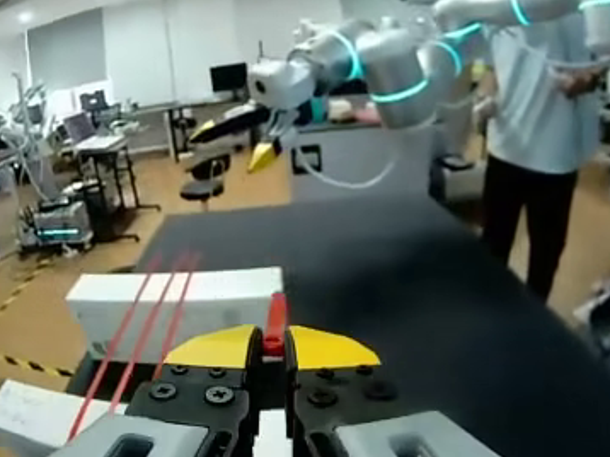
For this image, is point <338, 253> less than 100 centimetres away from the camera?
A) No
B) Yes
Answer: B)
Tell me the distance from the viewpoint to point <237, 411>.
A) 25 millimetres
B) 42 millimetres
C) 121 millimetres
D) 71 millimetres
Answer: D)
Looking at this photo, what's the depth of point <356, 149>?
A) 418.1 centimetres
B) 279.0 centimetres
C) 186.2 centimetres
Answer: C)
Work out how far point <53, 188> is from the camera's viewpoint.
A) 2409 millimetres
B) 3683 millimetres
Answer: A)
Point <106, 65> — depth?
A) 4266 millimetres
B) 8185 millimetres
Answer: A)
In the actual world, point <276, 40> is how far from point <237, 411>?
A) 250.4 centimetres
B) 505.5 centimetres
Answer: B)
